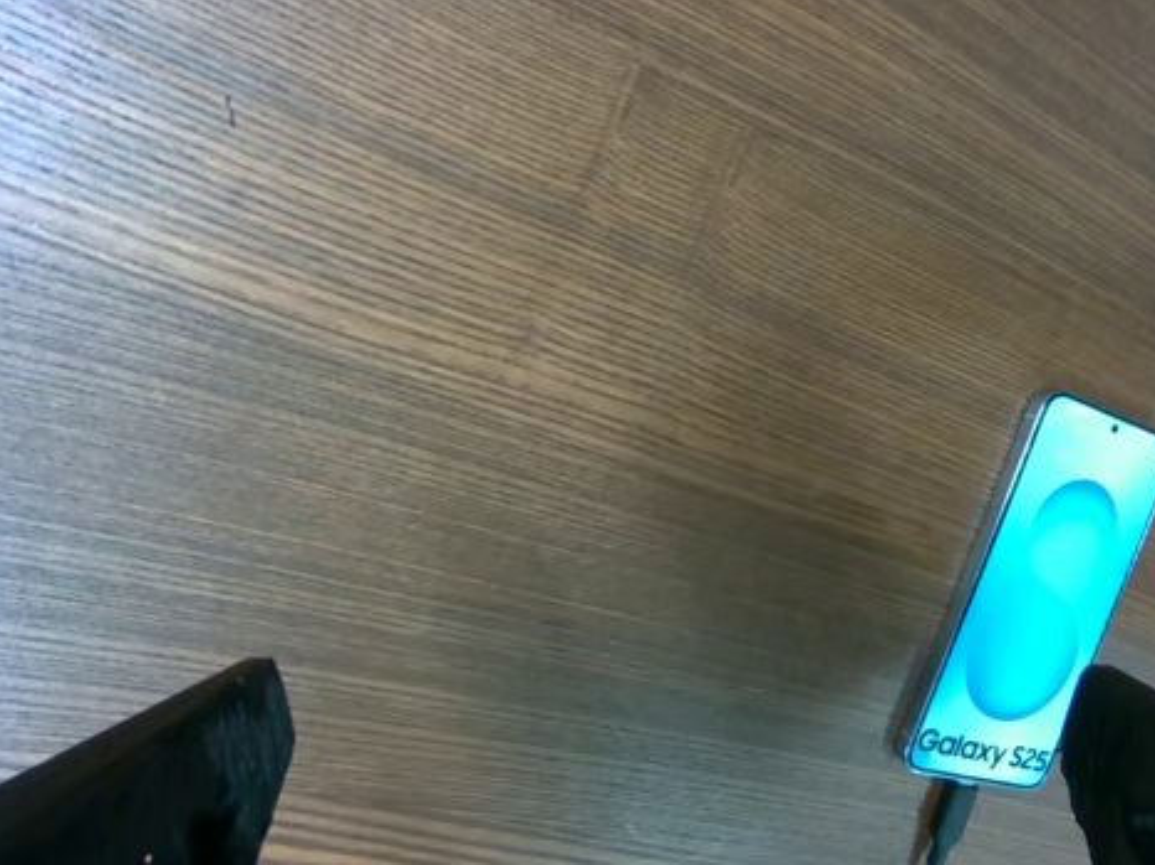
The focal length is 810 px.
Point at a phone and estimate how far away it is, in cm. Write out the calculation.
Location: (1089, 469)
Opposite edges: (965, 778), (1111, 412)
Size in pixels = √((1111 − 965)² + (778 − 412)²) = 394 px
Actual size ≈ 14.4 cm
Distance from the camera = focal length × actual size ÷ size in pixels = 810 × 14.4 ÷ 394 = 29.6 cm
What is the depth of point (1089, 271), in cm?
28.2
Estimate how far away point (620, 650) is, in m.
0.25
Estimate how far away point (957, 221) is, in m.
0.26
